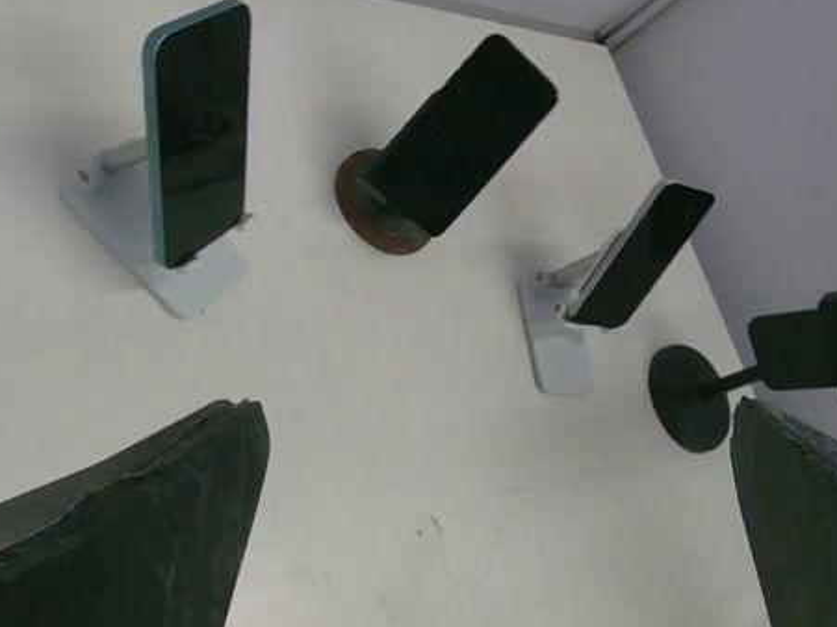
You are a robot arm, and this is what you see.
Q: If the round black disc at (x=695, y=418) tows the black phone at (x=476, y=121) behind it, which way is the pair heading in the image, left or right?
A: Right.
Q: Would someone who claims the round black disc lies right of the image centre be mistaken?
A: No.
